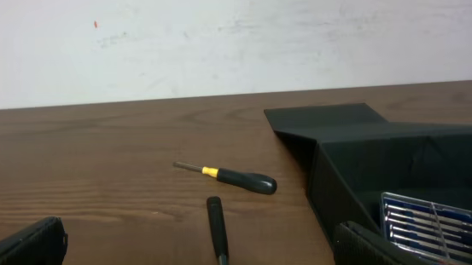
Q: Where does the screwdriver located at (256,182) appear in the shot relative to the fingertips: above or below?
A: above
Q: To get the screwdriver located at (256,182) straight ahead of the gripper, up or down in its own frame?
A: down
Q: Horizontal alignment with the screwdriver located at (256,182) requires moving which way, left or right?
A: right
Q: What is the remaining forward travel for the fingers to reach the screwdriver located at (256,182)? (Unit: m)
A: 0.214
